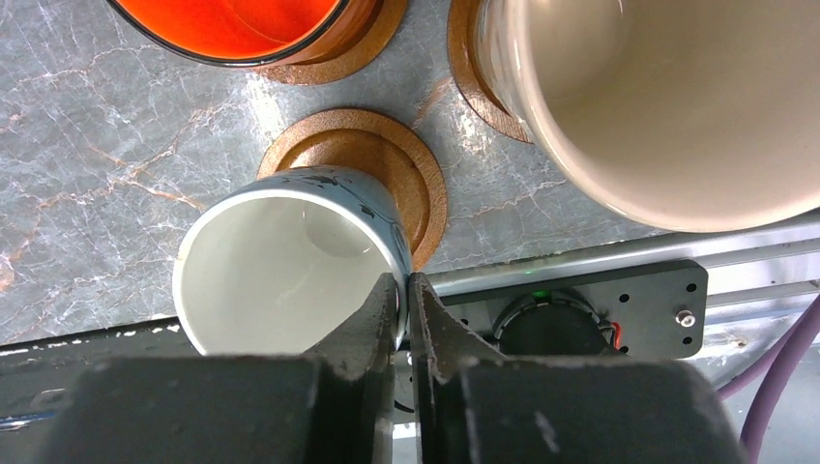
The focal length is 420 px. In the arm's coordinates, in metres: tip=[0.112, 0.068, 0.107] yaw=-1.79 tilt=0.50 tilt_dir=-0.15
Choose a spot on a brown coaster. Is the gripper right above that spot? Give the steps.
Brown coaster: at (387, 159)
Spot straight below the gripper: (412, 201)
Error right in the picture ≈ -0.014 m
Error up in the picture ≈ 0.023 m
Picture right, in the arm's axes = (cos(yaw), sin(yaw)) = (cos(-1.79), sin(-1.79)) = (-0.217, -0.976)
Picture up, in the arm's axes = (-sin(yaw), cos(yaw)) = (0.976, -0.217)
Move = error right × picture right + error up × picture up = -0.014 × (-0.217, -0.976) + 0.023 × (0.976, -0.217) = (0.025, 0.009) m
Goal = tip + move = (0.112, 0.068) + (0.025, 0.009) = (0.137, 0.077) m
Length of the move = √(0.025² + 0.009²) = 0.027 m
Lined up (within 0.02 m)? 0.027 ≥ 0.02, so no
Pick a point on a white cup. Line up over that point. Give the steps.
White cup: at (280, 280)
Spot straight below the gripper: (412, 201)
Error right in the picture ≈ -0.057 m
Error up in the picture ≈ -0.018 m
Picture right, in the arm's axes = (cos(yaw), sin(yaw)) = (cos(-1.79), sin(-1.79)) = (-0.217, -0.976)
Picture up, in the arm's axes = (-sin(yaw), cos(yaw)) = (0.976, -0.217)
Move = error right × picture right + error up × picture up = -0.057 × (-0.217, -0.976) + (-0.018) × (0.976, -0.217) = (-0.005, 0.060) m
Goal = tip + move = (0.112, 0.068) + (-0.005, 0.060) = (0.107, 0.128) m
Length of the move = √((-0.005)² + 0.060²) = 0.060 m
Already lined up (within 0.02 m)? 0.060 ≥ 0.02, so no
